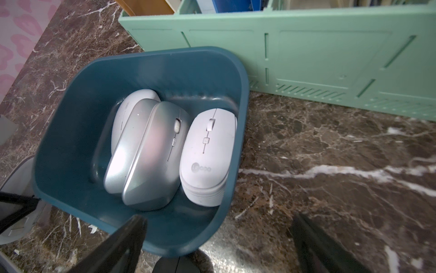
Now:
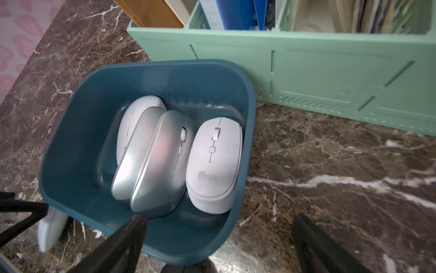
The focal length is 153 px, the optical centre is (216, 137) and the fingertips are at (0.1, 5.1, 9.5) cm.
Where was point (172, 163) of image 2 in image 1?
[165, 155]
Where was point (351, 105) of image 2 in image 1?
[350, 91]
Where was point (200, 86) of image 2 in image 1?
[194, 77]
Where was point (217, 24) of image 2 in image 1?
[209, 9]
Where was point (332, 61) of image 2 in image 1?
[328, 42]
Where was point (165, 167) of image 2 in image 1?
[158, 159]
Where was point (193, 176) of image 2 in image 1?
[187, 168]
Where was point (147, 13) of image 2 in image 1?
[138, 1]
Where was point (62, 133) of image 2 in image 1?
[55, 128]
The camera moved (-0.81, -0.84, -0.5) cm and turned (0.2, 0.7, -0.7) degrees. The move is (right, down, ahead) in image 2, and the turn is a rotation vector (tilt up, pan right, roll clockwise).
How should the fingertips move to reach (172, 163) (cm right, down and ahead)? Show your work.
Same point in image 1: (165, 155)
Lens distortion: small
Corrected for the turn = (165, 155) rotated by (-0.2, -0.7, 0.7) degrees = (163, 155)
Parallax in x = 163 - 172 = -9 px, too small to triangulate
Depth by eye: about 16.4 cm
Right of the camera: about -4.7 cm
Down from the camera: about 2.6 cm
From the fingertips = (right, down, depth) - fingertips = (-4.7, 2.6, 16.4) - (0.1, 5.1, 9.5) = (-4.8, -2.5, 6.9) cm
Between the fingers? no
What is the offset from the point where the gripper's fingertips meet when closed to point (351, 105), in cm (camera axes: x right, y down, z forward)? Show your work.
Same point in image 1: (350, 91)
Lens distortion: small
Corrected for the turn = (350, 91) rotated by (-0.2, -0.7, 0.7) degrees = (347, 94)
Parallax in y = 94 - 105 = -11 px
Pixels from centre = 94 - 137 = -43 px
Depth = (focal length * move down - pixels from centre * move ahead) / parallax = (153 * (-0.84) - (-43) * (-0.5)) / (-11) = (-128.52 - 21.5) / (-11) = -150.02 / (-11) = 13.6 cm
Right of the camera: about 12.1 cm
Down from the camera: about -2.7 cm
From the fingertips = (right, down, depth) - fingertips = (12.1, -2.7, 13.6) - (0.1, 5.1, 9.5) = (12.0, -7.8, 4.1) cm
Between the fingers? no
